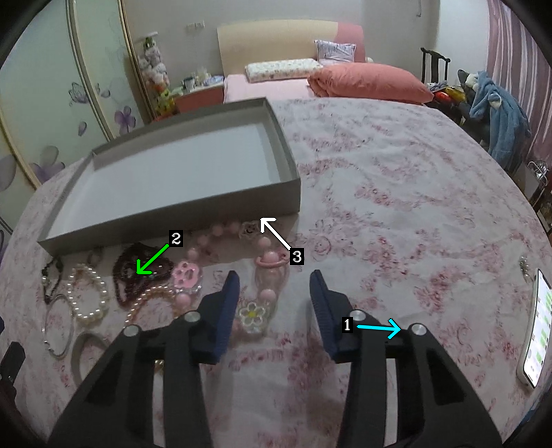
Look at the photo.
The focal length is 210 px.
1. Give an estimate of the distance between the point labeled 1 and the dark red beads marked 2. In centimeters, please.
about 18.1 cm
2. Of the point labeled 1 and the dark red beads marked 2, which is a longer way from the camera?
the dark red beads marked 2
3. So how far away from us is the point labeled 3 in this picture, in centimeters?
about 17.2 cm
